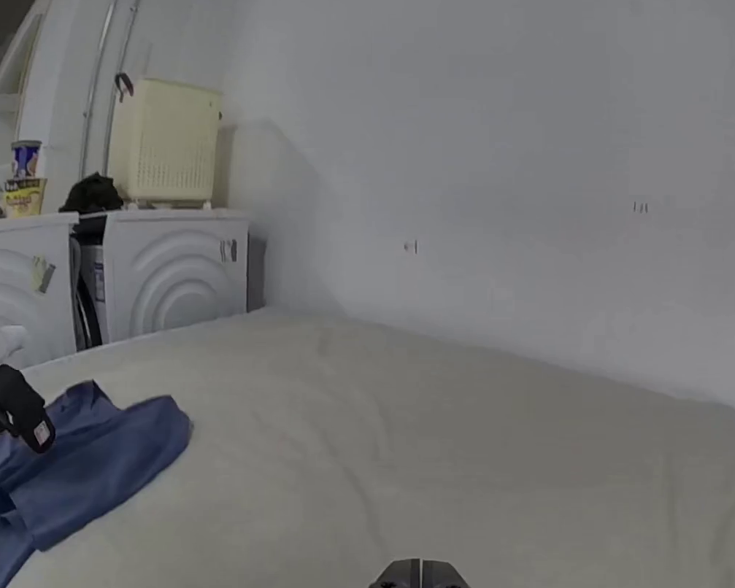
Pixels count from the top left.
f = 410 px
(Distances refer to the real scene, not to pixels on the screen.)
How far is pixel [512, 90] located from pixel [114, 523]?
1290 mm or so.
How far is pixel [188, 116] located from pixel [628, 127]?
1452 mm or so.
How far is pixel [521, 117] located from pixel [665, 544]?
1090 mm or so.
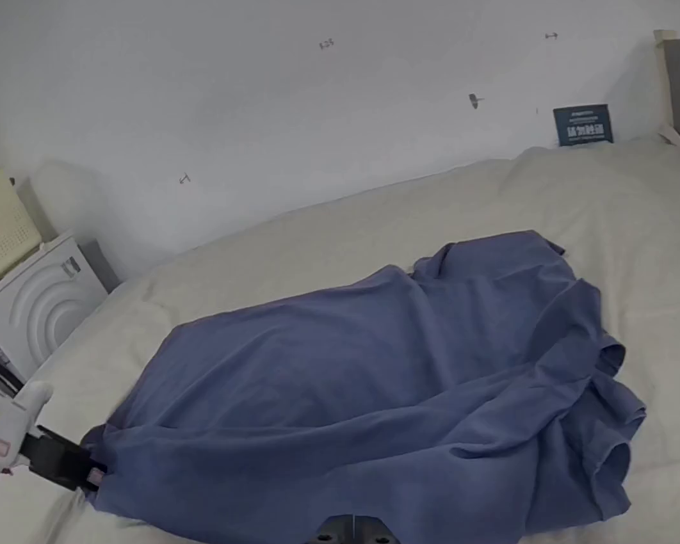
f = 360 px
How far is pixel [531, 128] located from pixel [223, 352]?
995 mm or so.
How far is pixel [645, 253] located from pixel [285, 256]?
624 mm or so.
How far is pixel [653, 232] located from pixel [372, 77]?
844 mm or so.
